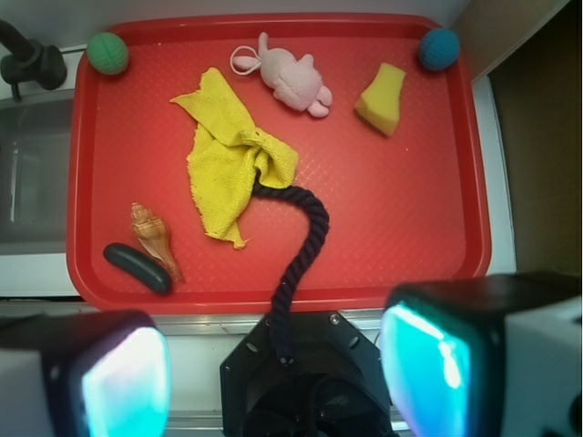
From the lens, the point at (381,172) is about 30.0 centimeters away.
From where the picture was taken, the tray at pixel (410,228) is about 29.6 centimeters away.
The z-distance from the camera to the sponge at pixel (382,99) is 29.2 centimeters.
